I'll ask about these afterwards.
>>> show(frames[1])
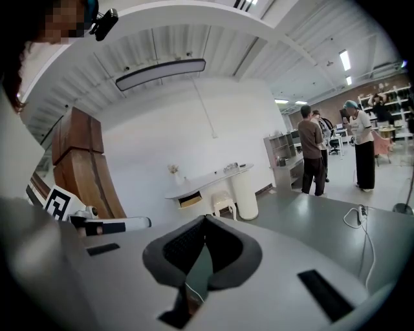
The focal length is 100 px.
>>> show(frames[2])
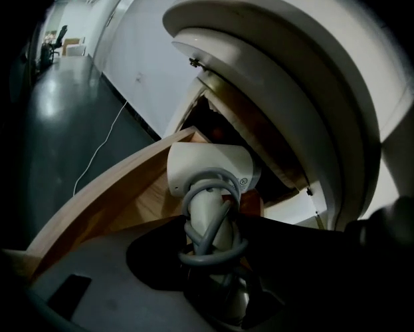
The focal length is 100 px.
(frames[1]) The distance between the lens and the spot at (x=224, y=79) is 5.3 ft.
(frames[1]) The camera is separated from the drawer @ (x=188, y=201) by 3.4 ft.
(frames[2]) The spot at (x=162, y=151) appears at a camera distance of 0.4 ft.
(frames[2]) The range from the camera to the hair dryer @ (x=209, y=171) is 0.3 ft.
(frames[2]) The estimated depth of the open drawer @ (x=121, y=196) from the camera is 0.3 ft.
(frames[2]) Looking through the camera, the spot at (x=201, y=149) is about 0.3 ft away.
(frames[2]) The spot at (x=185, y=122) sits 0.6 ft from the camera.
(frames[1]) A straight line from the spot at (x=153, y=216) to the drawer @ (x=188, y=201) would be 2.9 ft long.
